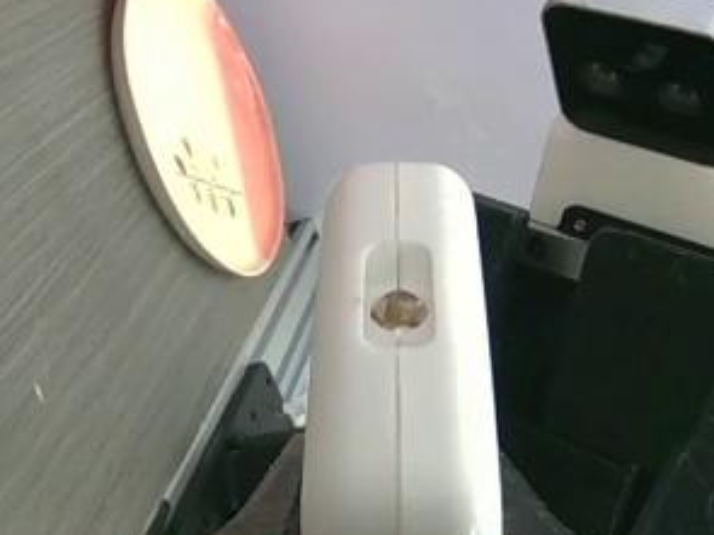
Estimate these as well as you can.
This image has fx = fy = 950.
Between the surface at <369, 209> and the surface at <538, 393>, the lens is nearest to the surface at <369, 209>.
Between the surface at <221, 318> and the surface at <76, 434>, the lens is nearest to the surface at <76, 434>.
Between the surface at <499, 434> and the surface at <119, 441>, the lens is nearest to the surface at <499, 434>.
